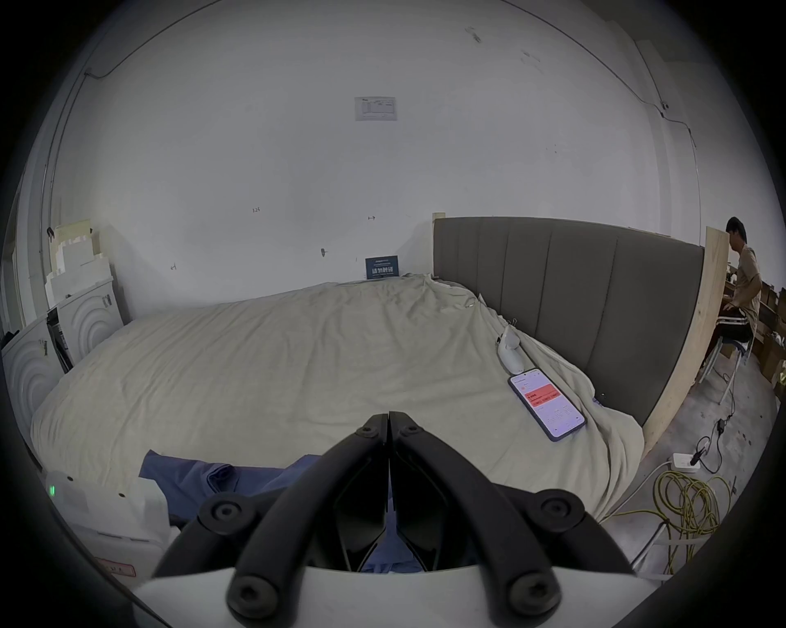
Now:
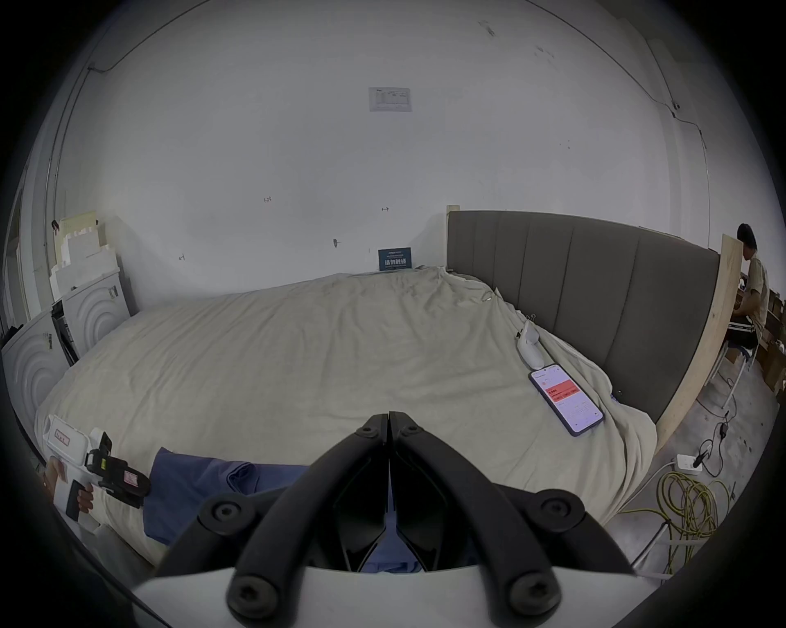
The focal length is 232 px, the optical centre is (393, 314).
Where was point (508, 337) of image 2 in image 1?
[488, 342]
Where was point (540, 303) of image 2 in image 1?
[521, 308]
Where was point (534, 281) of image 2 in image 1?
[515, 286]
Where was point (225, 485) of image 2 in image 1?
[206, 485]
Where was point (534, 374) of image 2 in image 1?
[514, 379]
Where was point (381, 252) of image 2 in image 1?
[368, 260]
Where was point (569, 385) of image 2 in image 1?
[549, 389]
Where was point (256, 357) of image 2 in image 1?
[242, 365]
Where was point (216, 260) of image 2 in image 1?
[206, 269]
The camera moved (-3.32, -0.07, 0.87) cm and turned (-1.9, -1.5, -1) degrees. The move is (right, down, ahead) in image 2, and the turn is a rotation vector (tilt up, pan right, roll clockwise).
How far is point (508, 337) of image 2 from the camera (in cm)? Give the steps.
In image 1: (488, 342)
Lens distortion: too large to triangulate
Estimated depth ≈ 50.8 cm
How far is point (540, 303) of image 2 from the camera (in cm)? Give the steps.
In image 1: (521, 308)
Lens distortion: too large to triangulate
Estimated depth ≈ 50.6 cm
